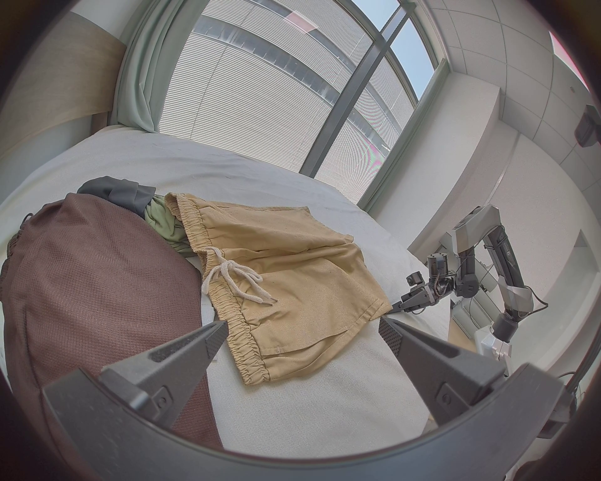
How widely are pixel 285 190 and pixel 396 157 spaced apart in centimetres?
180.8

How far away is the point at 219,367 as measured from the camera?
13.5 centimetres

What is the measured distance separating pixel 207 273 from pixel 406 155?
7.793 feet

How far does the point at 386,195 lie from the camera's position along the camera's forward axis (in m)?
1.921

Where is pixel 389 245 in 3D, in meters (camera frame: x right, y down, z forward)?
(0.512, 0.027, 0.857)

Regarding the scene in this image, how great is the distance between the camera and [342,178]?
5.556 feet

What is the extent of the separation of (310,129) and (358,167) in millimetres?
714

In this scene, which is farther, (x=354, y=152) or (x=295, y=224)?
(x=354, y=152)

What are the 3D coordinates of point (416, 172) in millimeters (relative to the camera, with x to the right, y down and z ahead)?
(1425, -837, 1634)

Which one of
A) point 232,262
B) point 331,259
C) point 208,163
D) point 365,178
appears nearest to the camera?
point 232,262

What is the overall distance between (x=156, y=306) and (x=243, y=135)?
128.7 centimetres

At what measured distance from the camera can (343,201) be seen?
125.3 centimetres

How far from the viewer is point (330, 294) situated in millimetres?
303

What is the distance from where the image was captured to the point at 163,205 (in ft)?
0.717

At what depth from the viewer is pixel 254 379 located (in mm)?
137

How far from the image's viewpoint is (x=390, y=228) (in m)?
1.897

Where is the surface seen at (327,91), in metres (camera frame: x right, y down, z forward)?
(0.231, -1.288, 1.082)

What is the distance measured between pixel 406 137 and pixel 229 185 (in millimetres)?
2167

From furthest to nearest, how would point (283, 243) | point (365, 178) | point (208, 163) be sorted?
point (365, 178)
point (208, 163)
point (283, 243)

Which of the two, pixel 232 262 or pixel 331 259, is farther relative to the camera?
pixel 331 259

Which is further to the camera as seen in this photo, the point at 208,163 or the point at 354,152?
the point at 354,152

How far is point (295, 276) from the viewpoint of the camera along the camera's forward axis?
11.79 inches

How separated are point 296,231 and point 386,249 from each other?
0.560 metres
